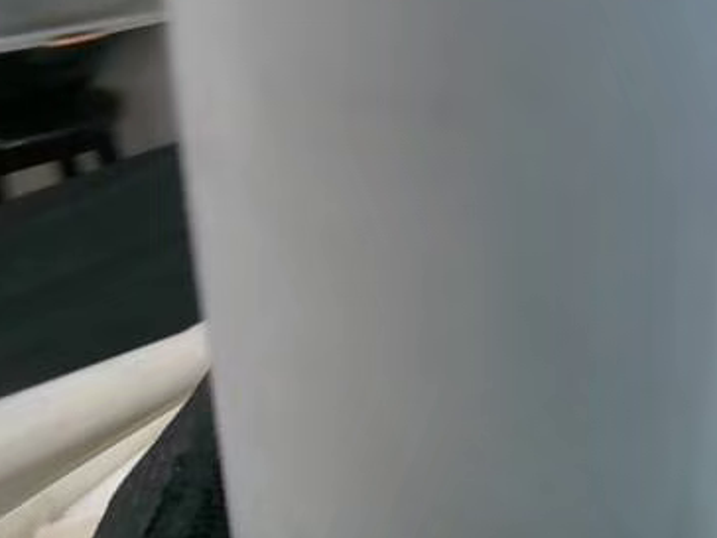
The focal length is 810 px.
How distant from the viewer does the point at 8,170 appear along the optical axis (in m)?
0.99

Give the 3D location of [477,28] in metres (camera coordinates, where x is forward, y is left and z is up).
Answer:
(0.056, -0.009, 0.017)

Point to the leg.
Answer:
(483, 225)

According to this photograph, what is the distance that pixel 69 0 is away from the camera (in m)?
0.92

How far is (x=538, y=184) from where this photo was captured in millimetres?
60

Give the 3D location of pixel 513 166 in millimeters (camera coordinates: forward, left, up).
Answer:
(60, -12, 8)

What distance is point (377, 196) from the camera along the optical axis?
0.203 ft

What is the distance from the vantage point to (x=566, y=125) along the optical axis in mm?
59

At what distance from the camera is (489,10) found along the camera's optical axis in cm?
5.6

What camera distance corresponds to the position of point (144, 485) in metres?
0.07

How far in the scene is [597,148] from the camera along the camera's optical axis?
0.06m
